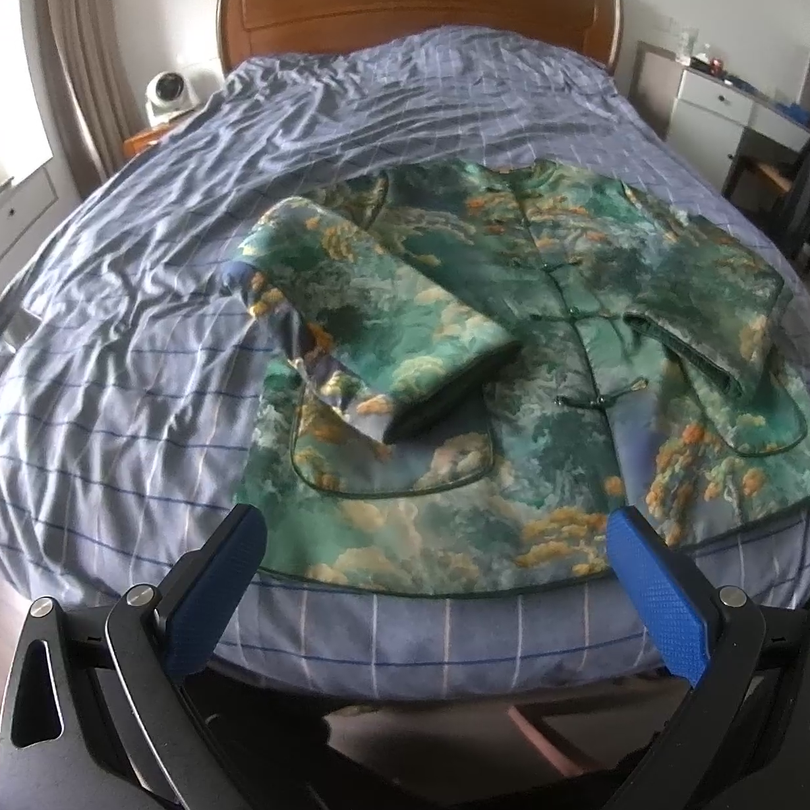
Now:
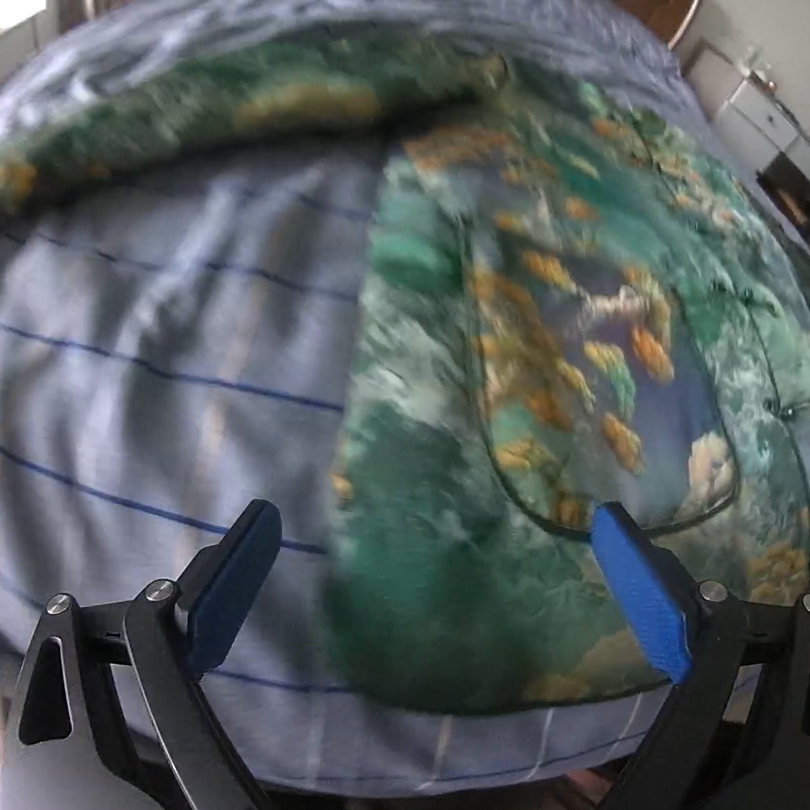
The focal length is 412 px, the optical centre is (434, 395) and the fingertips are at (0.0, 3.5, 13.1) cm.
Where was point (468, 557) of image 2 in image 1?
[276, 500]
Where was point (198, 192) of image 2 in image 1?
[191, 352]
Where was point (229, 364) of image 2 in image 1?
[208, 437]
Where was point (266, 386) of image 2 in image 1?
[223, 444]
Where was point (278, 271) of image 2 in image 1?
[229, 390]
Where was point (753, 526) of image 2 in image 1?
[521, 495]
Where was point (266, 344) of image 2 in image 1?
[223, 426]
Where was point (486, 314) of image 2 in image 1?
[307, 394]
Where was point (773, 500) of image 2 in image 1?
[547, 474]
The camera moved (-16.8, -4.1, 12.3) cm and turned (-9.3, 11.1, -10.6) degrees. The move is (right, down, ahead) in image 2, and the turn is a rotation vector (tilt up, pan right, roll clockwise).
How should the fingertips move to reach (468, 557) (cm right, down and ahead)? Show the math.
Same point in image 1: (276, 500)
Lens distortion: too large to triangulate
Estimated depth ~ 11.3 cm
Right of the camera ~ 1.0 cm
Down from the camera ~ 4.7 cm
From the fingertips = (right, down, depth) - fingertips = (1.0, 4.7, 11.3) - (0.0, 3.5, 13.1) = (1.0, 1.2, -1.8) cm
Between the fingers? yes
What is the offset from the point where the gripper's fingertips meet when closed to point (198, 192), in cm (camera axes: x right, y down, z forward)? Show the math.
Same point in image 1: (191, 352)
Lens distortion: too large to triangulate
Estimated depth ~ 16.9 cm
Right of the camera ~ -12.3 cm
Down from the camera ~ -10.6 cm
From the fingertips = (right, down, depth) - fingertips = (-12.3, -10.6, 16.9) - (0.0, 3.5, 13.1) = (-12.3, -14.1, 3.8) cm
Between the fingers? no
